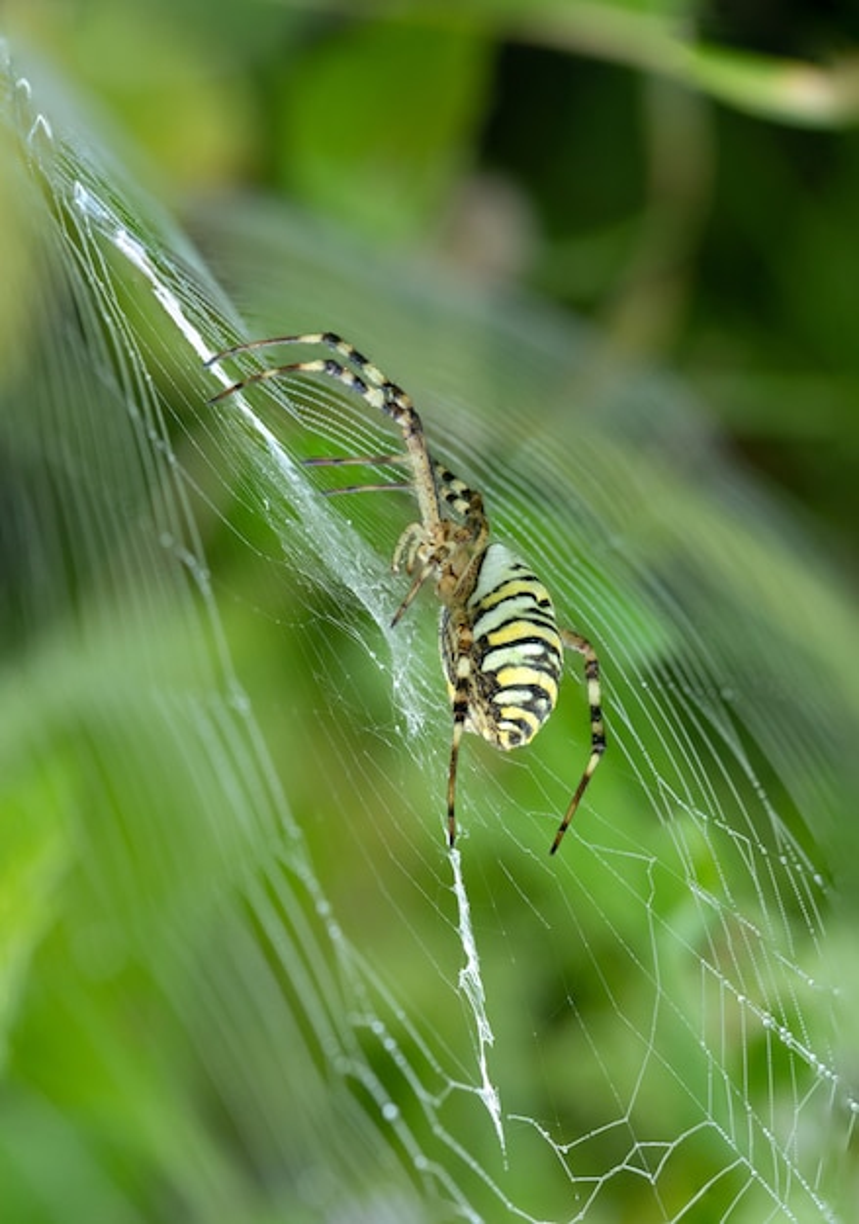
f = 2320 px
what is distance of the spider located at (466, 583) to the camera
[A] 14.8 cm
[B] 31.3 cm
A
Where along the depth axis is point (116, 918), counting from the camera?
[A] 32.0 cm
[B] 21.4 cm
B
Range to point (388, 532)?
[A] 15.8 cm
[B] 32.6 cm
A
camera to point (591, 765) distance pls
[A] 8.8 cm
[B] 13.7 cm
B
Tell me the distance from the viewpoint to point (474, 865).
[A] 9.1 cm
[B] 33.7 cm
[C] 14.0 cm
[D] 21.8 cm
C
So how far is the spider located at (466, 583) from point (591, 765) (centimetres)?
1.7 cm
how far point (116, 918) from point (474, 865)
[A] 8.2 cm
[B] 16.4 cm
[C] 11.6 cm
A
